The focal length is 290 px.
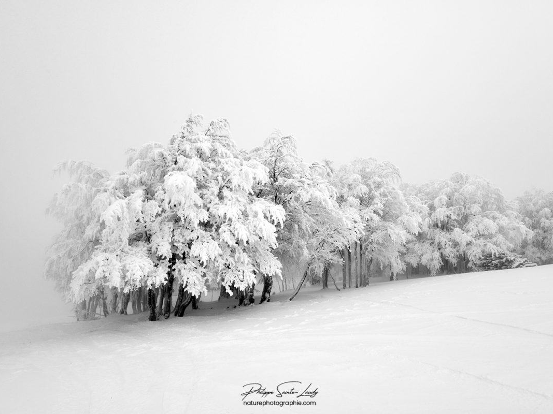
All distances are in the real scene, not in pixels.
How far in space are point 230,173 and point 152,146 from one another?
3625 millimetres

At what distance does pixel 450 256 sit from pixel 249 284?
21.0m

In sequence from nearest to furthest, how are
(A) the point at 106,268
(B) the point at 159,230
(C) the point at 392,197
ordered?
(A) the point at 106,268, (B) the point at 159,230, (C) the point at 392,197

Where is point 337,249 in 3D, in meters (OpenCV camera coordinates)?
(4.10, 2.86, 19.43)

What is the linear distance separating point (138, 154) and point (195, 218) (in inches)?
178

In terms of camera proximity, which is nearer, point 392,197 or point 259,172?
point 259,172

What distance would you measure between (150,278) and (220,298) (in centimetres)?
1034

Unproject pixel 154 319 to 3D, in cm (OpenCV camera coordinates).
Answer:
(-523, 480, 1252)

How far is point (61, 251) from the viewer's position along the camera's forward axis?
12258 millimetres

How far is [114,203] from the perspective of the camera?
350 inches

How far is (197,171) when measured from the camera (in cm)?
1089

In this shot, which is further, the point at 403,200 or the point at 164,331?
the point at 403,200

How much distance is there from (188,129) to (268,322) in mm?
8248

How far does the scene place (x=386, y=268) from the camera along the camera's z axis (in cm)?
3203

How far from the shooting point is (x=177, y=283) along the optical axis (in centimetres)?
1730

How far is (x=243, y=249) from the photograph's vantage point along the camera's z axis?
1208 cm

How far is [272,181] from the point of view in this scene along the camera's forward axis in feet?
48.4

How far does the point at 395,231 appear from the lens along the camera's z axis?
18.1m

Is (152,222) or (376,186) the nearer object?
(152,222)

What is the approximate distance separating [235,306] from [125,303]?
737 centimetres

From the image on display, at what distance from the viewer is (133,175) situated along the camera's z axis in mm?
10585

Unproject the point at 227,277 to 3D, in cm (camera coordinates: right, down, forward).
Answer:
(-176, 255, 1058)

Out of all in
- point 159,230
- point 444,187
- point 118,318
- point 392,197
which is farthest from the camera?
point 444,187
